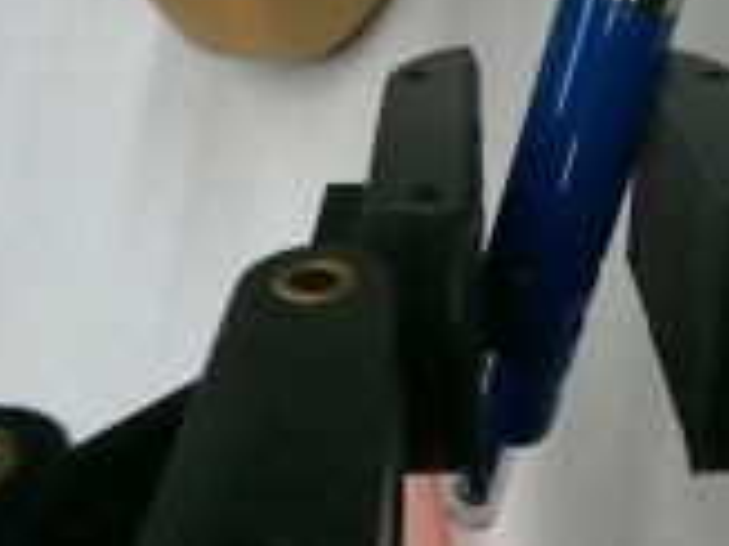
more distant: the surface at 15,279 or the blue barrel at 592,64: surface at 15,279
